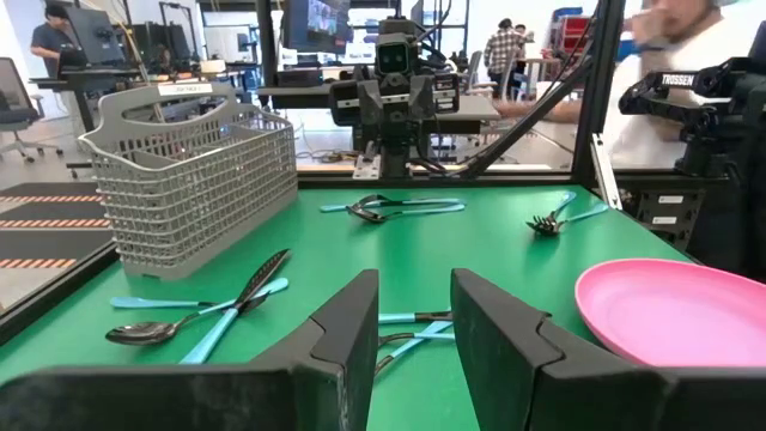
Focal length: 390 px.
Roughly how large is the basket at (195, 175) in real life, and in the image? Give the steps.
Actual size ≈ 22.8 cm
Edges: (169, 85), (225, 248)
Apparent size = √((225 - 169)² + (248 - 85)²) = 172 px
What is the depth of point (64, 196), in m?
3.160
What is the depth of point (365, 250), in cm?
50.6
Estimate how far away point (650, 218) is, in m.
0.756
